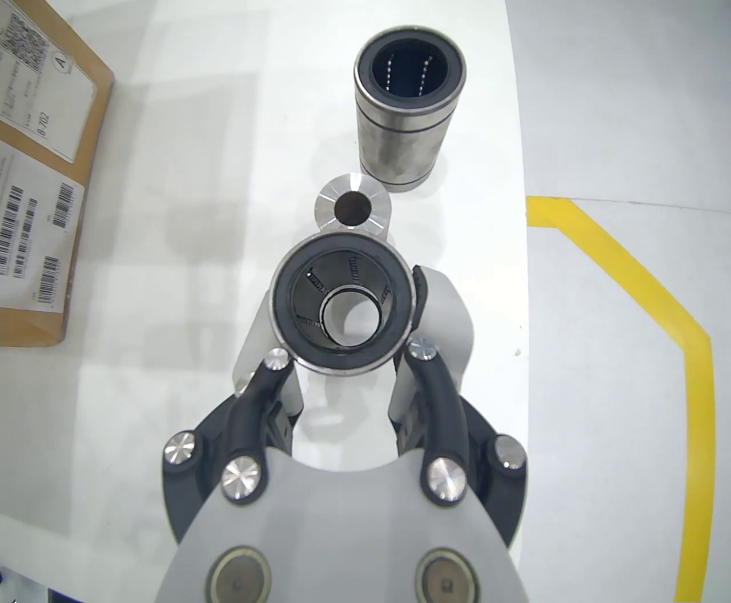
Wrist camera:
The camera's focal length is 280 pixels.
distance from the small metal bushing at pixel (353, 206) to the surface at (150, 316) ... 163 millimetres
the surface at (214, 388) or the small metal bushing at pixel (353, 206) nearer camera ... the small metal bushing at pixel (353, 206)
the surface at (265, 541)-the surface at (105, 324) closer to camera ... the surface at (265, 541)
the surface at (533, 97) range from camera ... 837 millimetres
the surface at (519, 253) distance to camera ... 170 millimetres
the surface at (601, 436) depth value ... 659 millimetres
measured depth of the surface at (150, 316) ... 187 millimetres
